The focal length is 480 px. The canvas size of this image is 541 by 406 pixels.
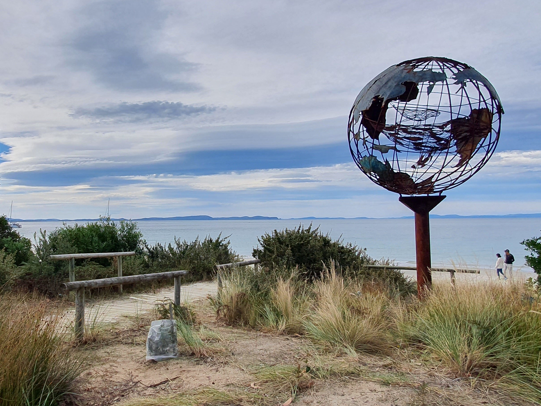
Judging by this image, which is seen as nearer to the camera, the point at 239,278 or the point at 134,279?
the point at 134,279

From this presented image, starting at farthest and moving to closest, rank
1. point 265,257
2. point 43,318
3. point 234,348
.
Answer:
point 265,257
point 234,348
point 43,318

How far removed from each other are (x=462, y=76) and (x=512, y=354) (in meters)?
3.52

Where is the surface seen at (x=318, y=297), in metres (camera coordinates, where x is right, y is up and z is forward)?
(0.64, -1.37, 7.20)

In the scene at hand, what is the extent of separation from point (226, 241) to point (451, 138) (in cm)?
1008

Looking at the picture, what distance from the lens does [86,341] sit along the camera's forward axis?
17.8ft

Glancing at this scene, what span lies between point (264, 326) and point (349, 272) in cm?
377

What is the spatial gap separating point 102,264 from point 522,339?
32.5ft

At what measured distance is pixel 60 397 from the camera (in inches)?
137

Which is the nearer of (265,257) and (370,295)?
(370,295)

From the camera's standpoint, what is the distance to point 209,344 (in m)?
5.46

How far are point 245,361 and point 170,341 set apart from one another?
0.81 meters

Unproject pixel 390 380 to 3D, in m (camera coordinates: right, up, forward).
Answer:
(0.97, -1.49, 4.26)

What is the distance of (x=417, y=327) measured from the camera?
5.66 metres

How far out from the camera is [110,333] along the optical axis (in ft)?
19.6

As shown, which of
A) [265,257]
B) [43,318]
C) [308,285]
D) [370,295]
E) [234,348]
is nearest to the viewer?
[43,318]

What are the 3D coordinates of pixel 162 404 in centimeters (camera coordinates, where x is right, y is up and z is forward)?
(-84, -154, 355)

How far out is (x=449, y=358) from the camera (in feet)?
15.7

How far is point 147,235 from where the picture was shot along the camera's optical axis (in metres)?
66.8

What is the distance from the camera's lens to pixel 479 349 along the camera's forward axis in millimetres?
4782

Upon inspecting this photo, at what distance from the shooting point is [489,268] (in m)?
6.46

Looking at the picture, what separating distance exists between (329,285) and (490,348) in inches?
89.1

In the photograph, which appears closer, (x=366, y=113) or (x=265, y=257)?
(x=366, y=113)
